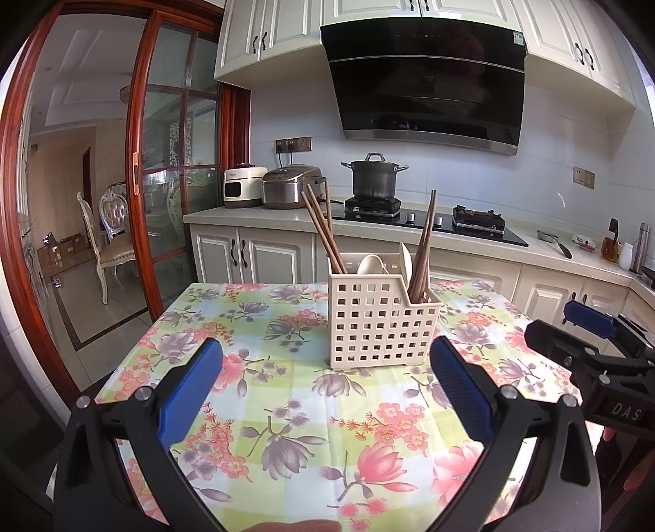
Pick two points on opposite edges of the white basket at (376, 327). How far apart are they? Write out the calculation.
Real span ≈ 16.1 cm
Edge pixels: (384, 253), (387, 365)
Span in pixels = sqrt((387 - 384)^2 + (365 - 253)^2) = 112 px
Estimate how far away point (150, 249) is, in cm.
116.7
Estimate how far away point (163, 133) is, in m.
1.061
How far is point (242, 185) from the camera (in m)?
1.247
